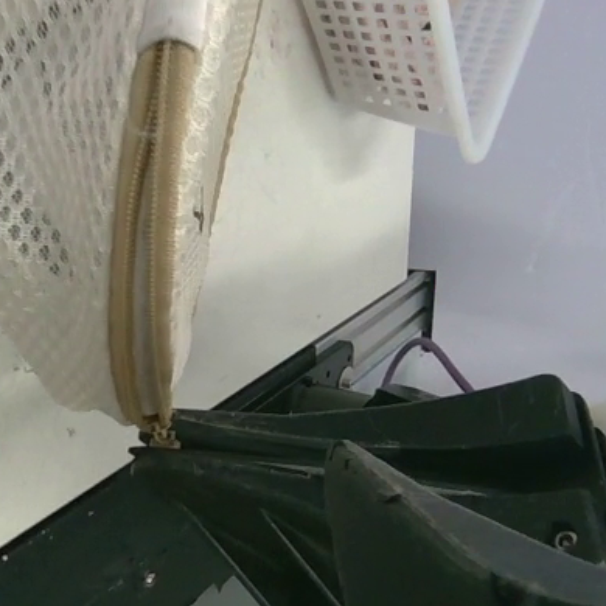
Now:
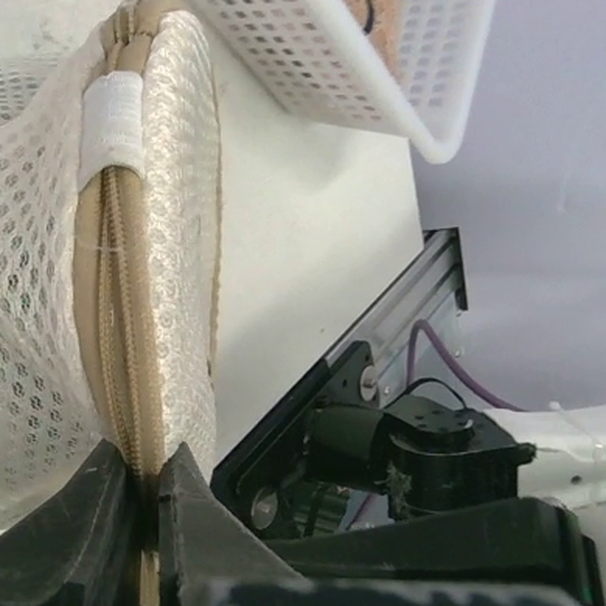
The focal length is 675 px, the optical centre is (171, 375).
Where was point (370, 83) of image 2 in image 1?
[440, 54]
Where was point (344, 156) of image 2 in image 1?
[366, 157]
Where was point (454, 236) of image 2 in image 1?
[430, 279]
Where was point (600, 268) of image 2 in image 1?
[558, 326]
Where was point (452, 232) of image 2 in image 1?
[429, 274]
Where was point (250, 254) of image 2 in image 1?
[279, 213]
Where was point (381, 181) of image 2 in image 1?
[387, 198]
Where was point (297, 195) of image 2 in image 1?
[324, 177]
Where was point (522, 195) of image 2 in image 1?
[501, 248]
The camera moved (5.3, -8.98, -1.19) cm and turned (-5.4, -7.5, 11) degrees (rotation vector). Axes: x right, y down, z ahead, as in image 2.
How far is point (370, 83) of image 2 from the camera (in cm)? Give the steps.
Same point in image 1: (440, 54)
Lens distortion: small
With the camera's turn undone = (440, 54) rotated by (5.4, 7.5, -11) degrees = (485, -111)
Shift in y = -111 - 83 = -194 px
Pixels from centre = -111 - 375 = -486 px
Depth = (focal length × move down - pixels from centre × move ahead) / shift = (675 × (-8.98) - (-486) × (-1.19)) / (-194) = (-6061.5 - 578.34) / (-194) = -6639.84 / (-194) = 34.2 cm
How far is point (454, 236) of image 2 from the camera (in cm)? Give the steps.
Same point in image 1: (430, 279)
Lens distortion: small
With the camera's turn undone = (430, 279) rotated by (5.4, 7.5, -11) degrees = (512, 144)
Shift in y = 144 - 236 = -92 px
Pixels from centre = 144 - 375 = -231 px
Depth = (focal length × move down - pixels from centre × move ahead) / shift = (675 × (-8.98) - (-231) × (-1.19)) / (-92) = (-6061.5 - 274.89) / (-92) = -6336.39 / (-92) = 68.9 cm
